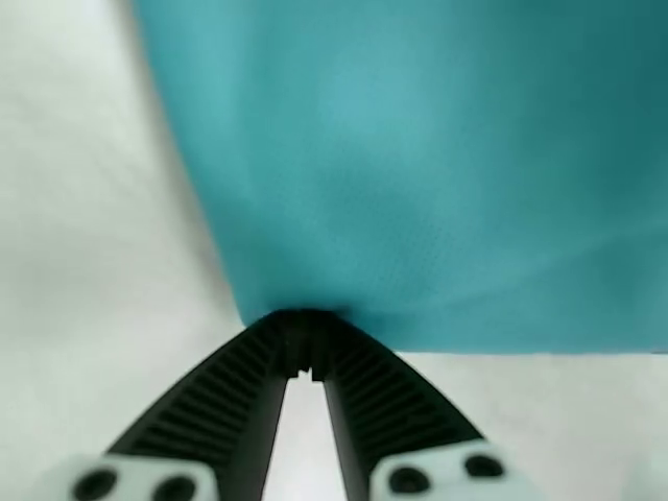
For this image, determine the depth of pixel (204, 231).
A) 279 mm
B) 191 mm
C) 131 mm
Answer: C
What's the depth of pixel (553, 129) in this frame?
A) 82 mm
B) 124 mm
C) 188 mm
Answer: B
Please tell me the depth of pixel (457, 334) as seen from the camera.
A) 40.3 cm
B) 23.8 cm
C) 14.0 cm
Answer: C
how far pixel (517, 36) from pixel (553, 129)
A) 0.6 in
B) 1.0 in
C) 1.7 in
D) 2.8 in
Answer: B
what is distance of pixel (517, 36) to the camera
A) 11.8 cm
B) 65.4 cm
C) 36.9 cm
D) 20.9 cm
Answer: A
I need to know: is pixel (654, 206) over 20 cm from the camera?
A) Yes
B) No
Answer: B
